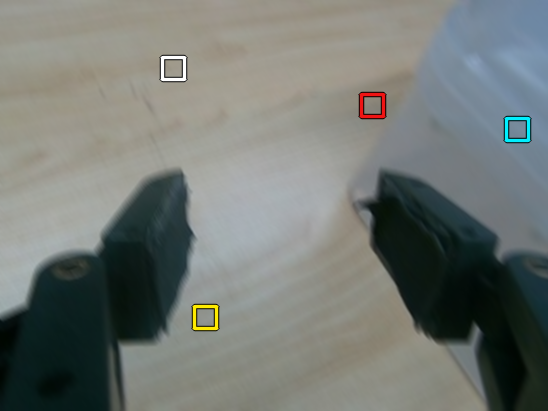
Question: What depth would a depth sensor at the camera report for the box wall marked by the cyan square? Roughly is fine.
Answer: The box wall marked by the cyan square sits about 0.14 m away.

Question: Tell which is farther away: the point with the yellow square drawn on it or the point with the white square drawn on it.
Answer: The point with the white square drawn on it is the farther one.

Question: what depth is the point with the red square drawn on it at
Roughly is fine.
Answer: It's 0.30 m away.

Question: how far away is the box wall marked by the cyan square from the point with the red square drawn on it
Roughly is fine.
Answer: Approximately 0.17 m.

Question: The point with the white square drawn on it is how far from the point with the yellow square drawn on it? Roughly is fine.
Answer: Around 0.19 m.

